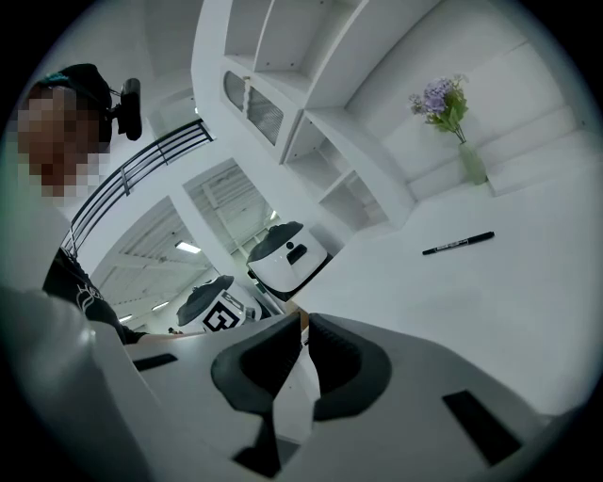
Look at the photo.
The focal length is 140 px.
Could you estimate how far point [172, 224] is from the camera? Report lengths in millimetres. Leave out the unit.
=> 2165
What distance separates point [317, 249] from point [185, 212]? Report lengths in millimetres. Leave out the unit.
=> 1654
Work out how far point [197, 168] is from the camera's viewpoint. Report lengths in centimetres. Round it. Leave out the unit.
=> 154
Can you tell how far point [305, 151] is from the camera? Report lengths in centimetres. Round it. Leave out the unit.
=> 64
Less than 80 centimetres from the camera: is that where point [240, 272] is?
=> Nope
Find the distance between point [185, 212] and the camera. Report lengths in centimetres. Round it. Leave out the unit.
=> 143
